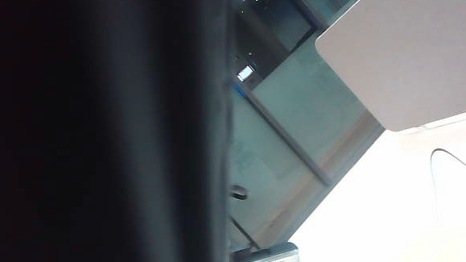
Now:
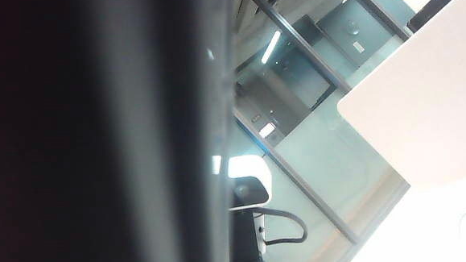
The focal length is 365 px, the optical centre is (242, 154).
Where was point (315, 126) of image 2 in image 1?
[294, 69]
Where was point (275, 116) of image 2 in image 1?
[254, 59]
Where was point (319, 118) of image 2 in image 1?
[298, 60]
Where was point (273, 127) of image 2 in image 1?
[251, 70]
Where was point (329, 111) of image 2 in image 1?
[309, 53]
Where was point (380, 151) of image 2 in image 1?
[355, 92]
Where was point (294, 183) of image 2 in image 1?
[271, 127]
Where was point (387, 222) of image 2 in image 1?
[357, 163]
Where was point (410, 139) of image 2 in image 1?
[385, 80]
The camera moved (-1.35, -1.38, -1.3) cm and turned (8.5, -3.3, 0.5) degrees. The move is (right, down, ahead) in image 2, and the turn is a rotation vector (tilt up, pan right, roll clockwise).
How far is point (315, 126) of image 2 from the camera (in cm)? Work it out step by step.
Match in image 1: (294, 69)
Lens distortion: small
Corrected for the turn = (294, 69) rotated by (-8.5, 3.3, -0.5) degrees = (314, 124)
Parallax in y = 124 - 126 = -2 px, too small to triangulate
Estimated depth ≈ 324.5 cm
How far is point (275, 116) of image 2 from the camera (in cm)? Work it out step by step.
Match in image 1: (254, 59)
Lens distortion: small
Corrected for the turn = (254, 59) rotated by (-8.5, 3.3, -0.5) degrees = (274, 115)
Parallax in x = 274 - 275 = -1 px, too small to triangulate
Estimated depth ≈ 329.2 cm
